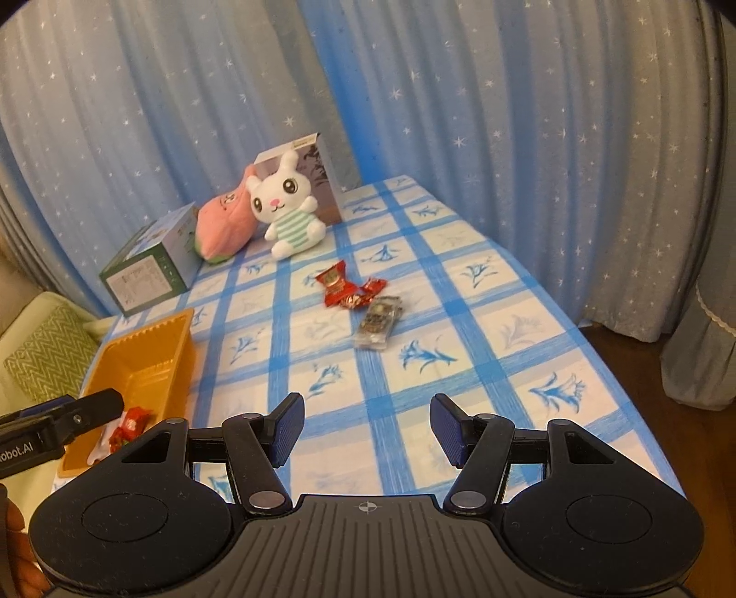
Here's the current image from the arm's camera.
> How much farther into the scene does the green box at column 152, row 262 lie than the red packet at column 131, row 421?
9.2 in
